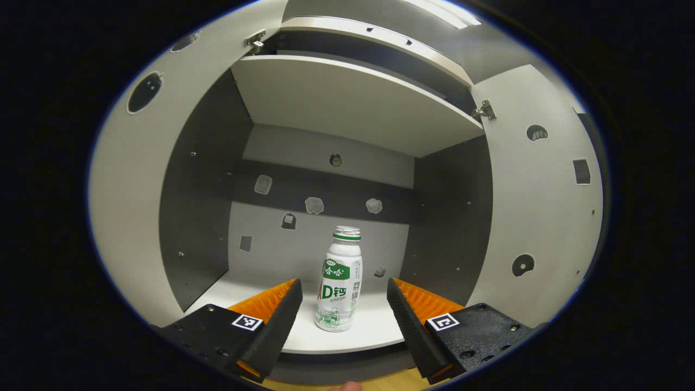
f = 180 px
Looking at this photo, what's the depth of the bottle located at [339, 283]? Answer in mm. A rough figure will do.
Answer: 196 millimeters
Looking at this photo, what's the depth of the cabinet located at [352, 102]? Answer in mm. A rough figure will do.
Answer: 283 millimeters
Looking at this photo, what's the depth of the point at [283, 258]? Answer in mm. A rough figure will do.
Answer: 385 millimeters
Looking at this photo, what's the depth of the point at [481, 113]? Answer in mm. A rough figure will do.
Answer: 250 millimeters
